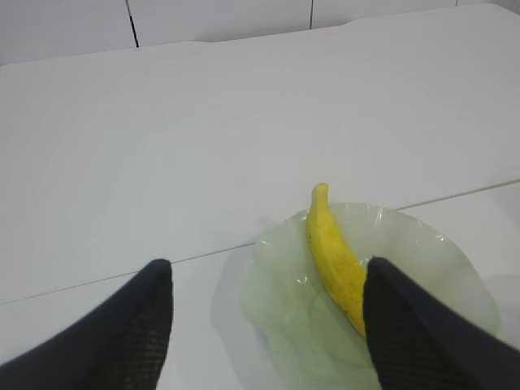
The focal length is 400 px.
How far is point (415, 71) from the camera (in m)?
0.780
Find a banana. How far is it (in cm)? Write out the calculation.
Location: (337, 263)
Opposite edges: (318, 271), (354, 255)
Apparent size = sqrt((354 - 318)**2 + (271 - 255)**2) = 39 px
Actual size ~ 4.0 cm
Distance from the camera = focal length * actual size / apparent size = 400 * 4.0 / 39 = 41.0 cm
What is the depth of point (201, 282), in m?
0.431
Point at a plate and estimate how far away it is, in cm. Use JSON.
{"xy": [439, 260], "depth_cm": 39.5}
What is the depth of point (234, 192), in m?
0.536
